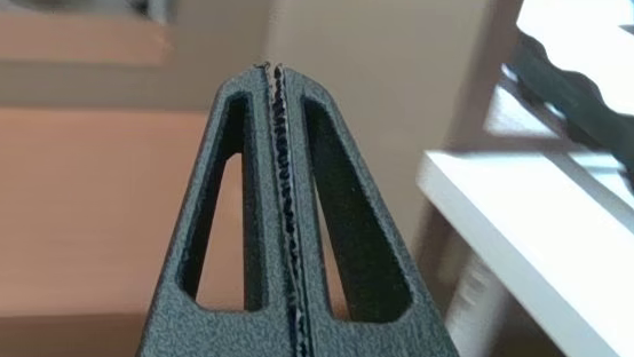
What distance separates the spot at pixel (x=140, y=167) from the camera?
37.2 in

What distance separates the spot at pixel (x=484, y=189) from the camera?
25.2 in

What distance separates the spot at pixel (x=418, y=105) from the camera?
28.0 in

What distance separates the spot at pixel (x=49, y=31) from the camera?
40.7 in

What distance separates the spot at pixel (x=107, y=222) from the camera?
32.4 in

What distance separates the spot at pixel (x=5, y=77) from the camera?
39.1 in

